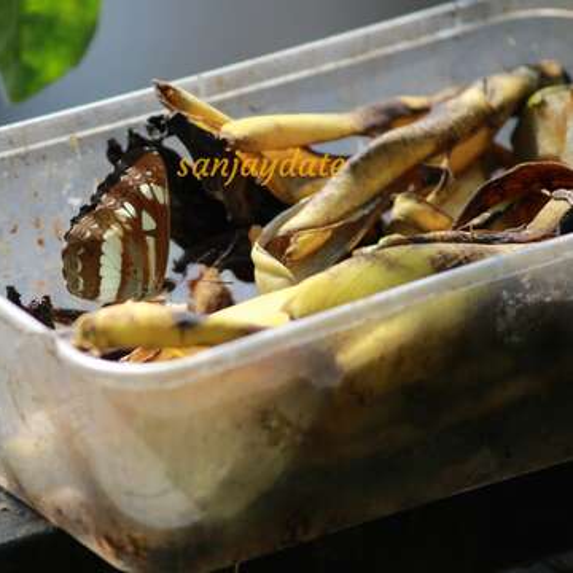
[request] What depth would a depth sensor at the camera report for the butterfly @ x=121, y=233? (in cm) Answer in a sentence.
[reply] From where the picture was taken, the butterfly @ x=121, y=233 is about 58.5 centimetres away.
[request] Any idea how far the browning banana peel @ x=409, y=152 is from the banana peel @ x=271, y=304? (in cm) Answer in a sentence.
[reply] The vector from the browning banana peel @ x=409, y=152 to the banana peel @ x=271, y=304 has a length of 9.2 centimetres.
[request] Tell me if the banana peel @ x=271, y=304 is beyond 100 centimetres from the camera.
[reply] no
[request] Identify the one closer to the camera: the browning banana peel @ x=409, y=152 or point x=242, y=397. Answer in a sentence.
[reply] In this photo, of the browning banana peel @ x=409, y=152 and point x=242, y=397, the one closer to the camera is point x=242, y=397.
[request] Need depth of point x=51, y=46 from the camera. (in cm) Answer in a sentence.
[reply] The distance between the camera and point x=51, y=46 comes out to 40.7 centimetres.
[request] need distance the butterfly @ x=121, y=233 to point x=48, y=258
(in cm) Answer in a sentence.
[reply] The distance of the butterfly @ x=121, y=233 from point x=48, y=258 is about 4.8 centimetres.
[request] Which is closest to the camera between point x=325, y=454 and point x=48, y=258? Answer in a sentence.
[reply] Comparing point x=325, y=454 and point x=48, y=258, the smaller distance from the camera belongs to point x=325, y=454.
[request] How far do you reckon point x=242, y=397 is from point x=325, y=454? (in cm) Answer in a sentence.
[reply] The 3D distance between point x=242, y=397 and point x=325, y=454 comes to 2.5 centimetres.
